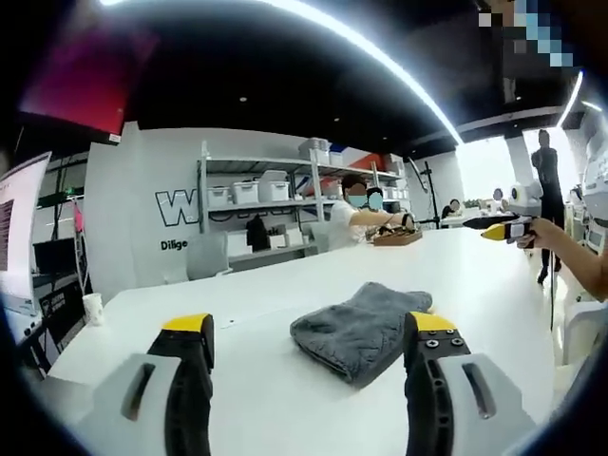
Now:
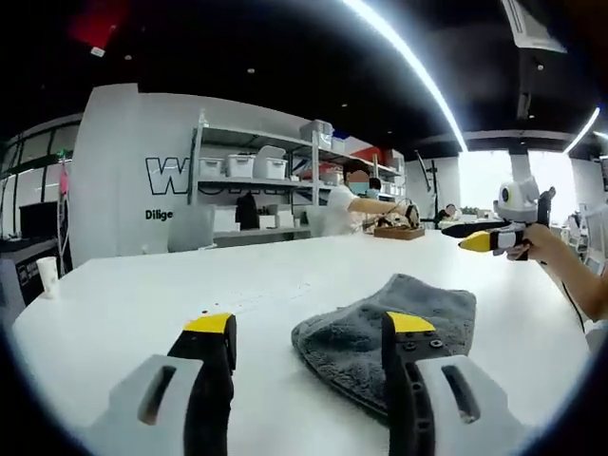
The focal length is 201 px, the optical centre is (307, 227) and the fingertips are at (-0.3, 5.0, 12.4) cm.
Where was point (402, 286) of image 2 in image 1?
[369, 291]
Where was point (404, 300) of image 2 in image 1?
[367, 302]
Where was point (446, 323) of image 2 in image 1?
[392, 316]
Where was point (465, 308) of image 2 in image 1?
[410, 305]
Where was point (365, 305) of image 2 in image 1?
[335, 306]
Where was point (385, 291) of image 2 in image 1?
[357, 295]
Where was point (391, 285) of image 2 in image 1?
[362, 291]
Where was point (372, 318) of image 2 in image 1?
[338, 314]
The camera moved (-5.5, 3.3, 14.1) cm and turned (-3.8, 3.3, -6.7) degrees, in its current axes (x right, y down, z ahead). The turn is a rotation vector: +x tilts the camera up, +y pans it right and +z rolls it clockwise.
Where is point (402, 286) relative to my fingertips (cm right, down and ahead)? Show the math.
Same point in image 1: (369, 291)
Lens distortion: too large to triangulate
Depth by eye ≈ 29.0 cm
Right of the camera ≈ 15.4 cm
Down from the camera ≈ 9.6 cm
From the fingertips = (right, down, depth) − fingertips = (15.4, 9.6, 29.0) − (-0.3, 5.0, 12.4) = (15.7, 4.6, 16.6) cm
Is that point where the fingertips would close? no
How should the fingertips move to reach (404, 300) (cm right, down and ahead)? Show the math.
Same point in image 1: (367, 302)
Lens distortion: too large to triangulate
Depth by eye ≈ 25.0 cm
Right of the camera ≈ 13.9 cm
Down from the camera ≈ 10.5 cm
From the fingertips = (right, down, depth) − fingertips = (13.9, 10.5, 25.0) − (-0.3, 5.0, 12.4) = (14.2, 5.5, 12.6) cm
Is that point where the fingertips would close? no
